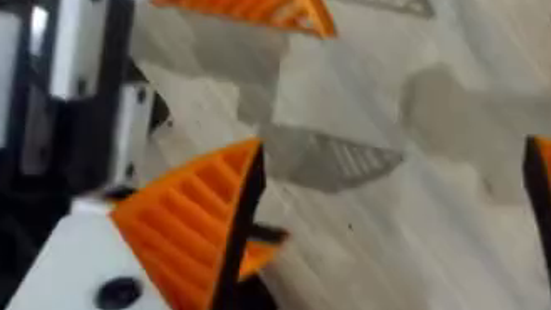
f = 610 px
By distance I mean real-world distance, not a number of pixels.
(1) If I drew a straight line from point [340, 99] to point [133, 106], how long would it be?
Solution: 0.163 meters.
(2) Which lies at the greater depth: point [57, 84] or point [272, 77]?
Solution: Point [272, 77].
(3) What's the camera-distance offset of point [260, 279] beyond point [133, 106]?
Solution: 0.185 meters.
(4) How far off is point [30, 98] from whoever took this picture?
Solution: 0.273 meters.
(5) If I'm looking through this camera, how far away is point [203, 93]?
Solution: 0.475 meters.
